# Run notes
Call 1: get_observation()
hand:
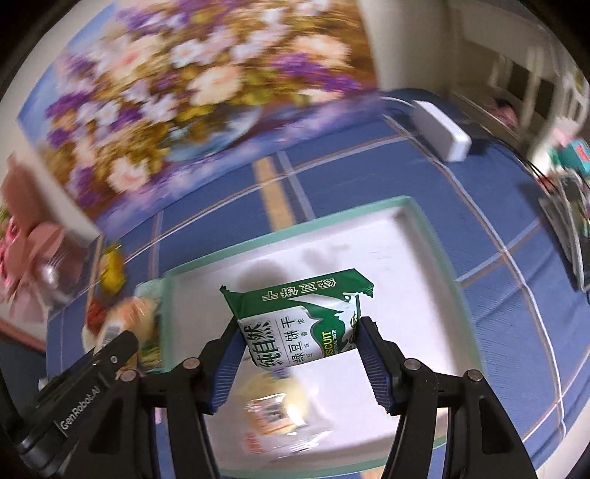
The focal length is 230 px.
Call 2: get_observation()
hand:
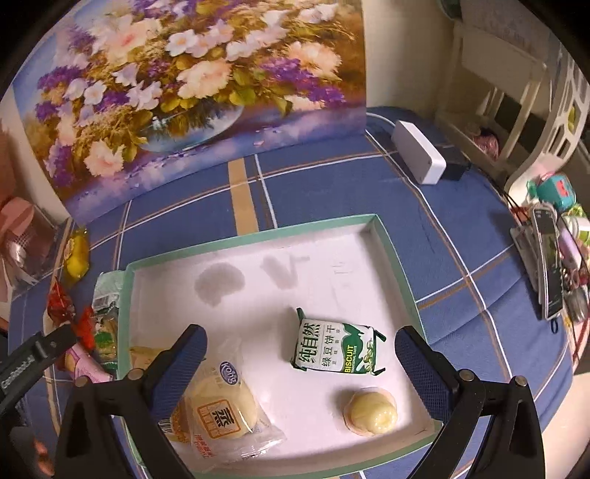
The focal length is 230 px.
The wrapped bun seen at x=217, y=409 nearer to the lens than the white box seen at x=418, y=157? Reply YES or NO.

YES

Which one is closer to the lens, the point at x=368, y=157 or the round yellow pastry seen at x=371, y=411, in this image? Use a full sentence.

Measured from the camera, the closer of the point at x=368, y=157 and the round yellow pastry seen at x=371, y=411 is the round yellow pastry seen at x=371, y=411.

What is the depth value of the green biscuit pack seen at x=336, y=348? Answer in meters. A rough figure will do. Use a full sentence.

The green biscuit pack seen at x=336, y=348 sits 0.17 meters from the camera.

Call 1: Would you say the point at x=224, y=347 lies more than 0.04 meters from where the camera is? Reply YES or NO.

YES

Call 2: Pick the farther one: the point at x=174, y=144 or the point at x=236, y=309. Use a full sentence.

Seen from the camera, of the point at x=174, y=144 and the point at x=236, y=309 the further one is the point at x=174, y=144.

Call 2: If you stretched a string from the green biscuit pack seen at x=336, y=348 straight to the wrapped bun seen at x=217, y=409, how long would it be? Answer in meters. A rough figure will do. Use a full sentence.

A string stretched from the green biscuit pack seen at x=336, y=348 to the wrapped bun seen at x=217, y=409 would measure 0.10 meters.

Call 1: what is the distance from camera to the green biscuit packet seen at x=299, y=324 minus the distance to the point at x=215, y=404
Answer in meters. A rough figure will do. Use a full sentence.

Compared with the point at x=215, y=404, the green biscuit packet seen at x=299, y=324 is farther from the lens by 0.04 meters.

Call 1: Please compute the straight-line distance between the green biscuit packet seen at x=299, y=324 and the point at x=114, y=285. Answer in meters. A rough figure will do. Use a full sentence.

The straight-line distance between the green biscuit packet seen at x=299, y=324 and the point at x=114, y=285 is 0.35 meters.

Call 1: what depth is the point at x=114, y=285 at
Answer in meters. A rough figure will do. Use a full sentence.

The distance between the lens and the point at x=114, y=285 is 0.28 meters.

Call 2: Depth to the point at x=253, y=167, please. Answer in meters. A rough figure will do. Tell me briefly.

The depth at the point at x=253, y=167 is 0.32 meters.

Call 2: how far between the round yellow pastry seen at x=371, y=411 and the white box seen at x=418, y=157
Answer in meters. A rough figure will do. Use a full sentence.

The distance of the round yellow pastry seen at x=371, y=411 from the white box seen at x=418, y=157 is about 0.32 meters.

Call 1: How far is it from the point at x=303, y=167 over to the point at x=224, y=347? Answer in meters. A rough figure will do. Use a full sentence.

As the crow flies, the point at x=303, y=167 to the point at x=224, y=347 is 0.28 meters.

